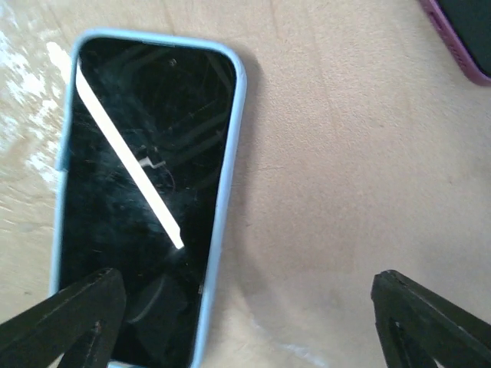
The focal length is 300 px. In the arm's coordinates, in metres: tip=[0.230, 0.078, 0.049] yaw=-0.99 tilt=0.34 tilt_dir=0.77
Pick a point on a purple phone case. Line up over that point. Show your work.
Purple phone case: at (433, 11)
Going straight down, the gripper lands at: (254, 243)
Error right in the image ~ 0.070 m
Error up in the image ~ 0.098 m
Image right, in the arm's axes = (cos(yaw), sin(yaw)) = (cos(-0.99), sin(-0.99)) = (0.549, -0.836)
Image up, in the arm's axes = (-sin(yaw), cos(yaw)) = (0.836, 0.549)
Move = error right * image right + error up * image up = 0.070 * (0.549, -0.836) + 0.098 * (0.836, 0.549) = (0.120, -0.005) m
Target = tip + move = (0.230, 0.078) + (0.120, -0.005) = (0.350, 0.073) m
Distance to move = sqrt(0.120**2 + (-0.005)**2) = 0.120 m
Lined up to begin with (within 0.02 m)? 0.120 >= 0.02, so no
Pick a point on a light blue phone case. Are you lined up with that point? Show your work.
Light blue phone case: at (156, 38)
Going straight down, the gripper lands at: (254, 243)
Error right in the image ~ -0.040 m
Error up in the image ~ 0.088 m
Image right, in the arm's axes = (cos(yaw), sin(yaw)) = (cos(-0.99), sin(-0.99)) = (0.549, -0.836)
Image up, in the arm's axes = (-sin(yaw), cos(yaw)) = (0.836, 0.549)
Move = error right * image right + error up * image up = -0.040 * (0.549, -0.836) + 0.088 * (0.836, 0.549) = (0.052, 0.082) m
Target = tip + move = (0.230, 0.078) + (0.052, 0.082) = (0.282, 0.160) m
Distance to move = sqrt(0.052**2 + 0.082**2) = 0.097 m
Lined up (within 0.02 m)? 0.097 >= 0.02, so no
